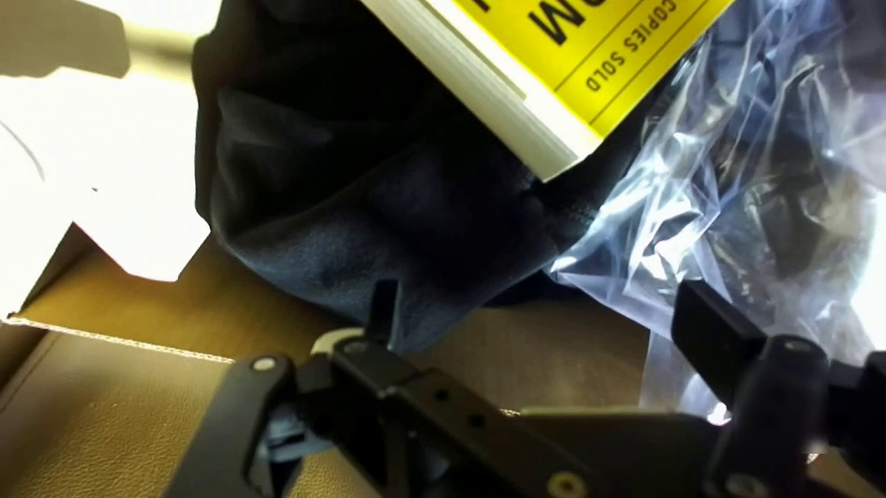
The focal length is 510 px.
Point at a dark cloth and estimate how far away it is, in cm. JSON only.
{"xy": [364, 189], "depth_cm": 21.9}
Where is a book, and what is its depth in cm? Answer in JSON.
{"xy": [549, 64], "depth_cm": 17.1}
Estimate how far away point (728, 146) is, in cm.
24.2
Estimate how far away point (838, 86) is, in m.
0.227
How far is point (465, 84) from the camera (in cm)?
19.3
